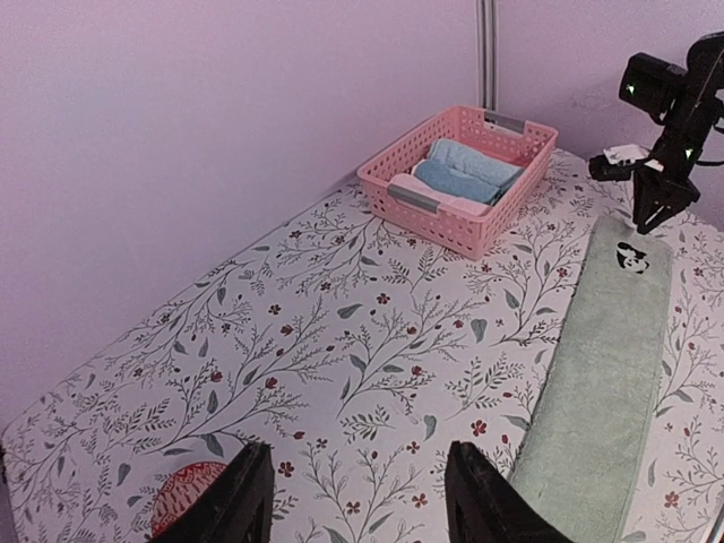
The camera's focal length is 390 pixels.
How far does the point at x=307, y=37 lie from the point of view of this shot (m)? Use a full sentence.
In this image, the depth of the point at x=307, y=37 is roughly 0.475 m.

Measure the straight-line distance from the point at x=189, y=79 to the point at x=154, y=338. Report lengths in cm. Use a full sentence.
From the point at x=189, y=79 to the point at x=154, y=338 it is 35.2 cm.

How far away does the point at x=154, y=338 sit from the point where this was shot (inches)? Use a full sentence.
Along the camera's viewing axis, the point at x=154, y=338 is 19.3 in out.

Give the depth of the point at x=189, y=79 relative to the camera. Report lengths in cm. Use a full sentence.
In this image, the depth of the point at x=189, y=79 is roughly 40.4 cm.

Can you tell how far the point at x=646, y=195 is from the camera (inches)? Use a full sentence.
The camera sees the point at x=646, y=195 at a depth of 15.3 in.

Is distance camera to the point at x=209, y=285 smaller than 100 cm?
Yes.

